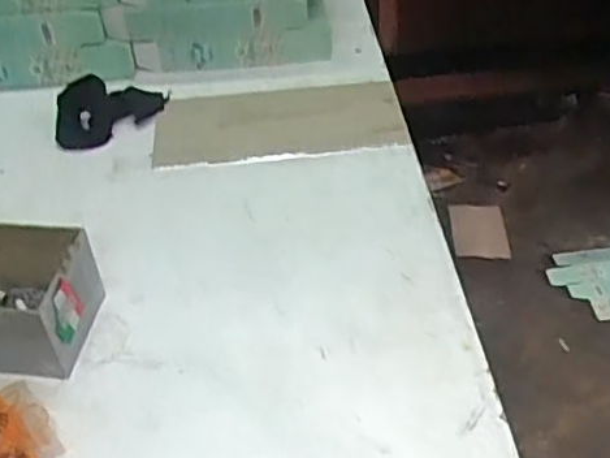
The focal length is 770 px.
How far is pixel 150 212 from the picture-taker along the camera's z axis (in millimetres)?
786

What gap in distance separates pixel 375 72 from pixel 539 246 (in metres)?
0.846

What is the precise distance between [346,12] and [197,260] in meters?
0.554

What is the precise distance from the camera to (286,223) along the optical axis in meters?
0.775

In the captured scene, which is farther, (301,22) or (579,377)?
(579,377)

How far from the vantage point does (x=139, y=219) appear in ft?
2.562

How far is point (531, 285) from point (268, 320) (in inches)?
41.59

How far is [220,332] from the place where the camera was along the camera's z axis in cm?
67.2

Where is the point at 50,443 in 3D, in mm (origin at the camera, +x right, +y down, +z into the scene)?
(-188, 158, 574)

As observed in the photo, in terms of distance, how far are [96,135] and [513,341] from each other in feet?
3.075

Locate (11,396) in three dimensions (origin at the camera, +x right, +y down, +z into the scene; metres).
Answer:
(-0.236, 0.134, 0.627)

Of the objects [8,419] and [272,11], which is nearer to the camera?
[8,419]

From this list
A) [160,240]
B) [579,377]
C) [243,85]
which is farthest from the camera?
[579,377]

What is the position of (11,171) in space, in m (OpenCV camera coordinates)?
(-0.325, -0.064, 0.864)

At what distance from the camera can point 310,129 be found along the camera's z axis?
0.921 metres

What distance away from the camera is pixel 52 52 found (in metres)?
0.980

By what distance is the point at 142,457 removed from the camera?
1.912ft

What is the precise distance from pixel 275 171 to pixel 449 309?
0.256 metres

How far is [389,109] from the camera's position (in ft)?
3.030

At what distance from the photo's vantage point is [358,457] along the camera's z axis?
568 mm

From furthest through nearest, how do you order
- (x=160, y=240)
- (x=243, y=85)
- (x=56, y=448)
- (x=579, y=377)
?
(x=579, y=377) → (x=243, y=85) → (x=160, y=240) → (x=56, y=448)

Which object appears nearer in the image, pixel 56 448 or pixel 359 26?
pixel 56 448

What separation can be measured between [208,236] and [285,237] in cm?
7.5
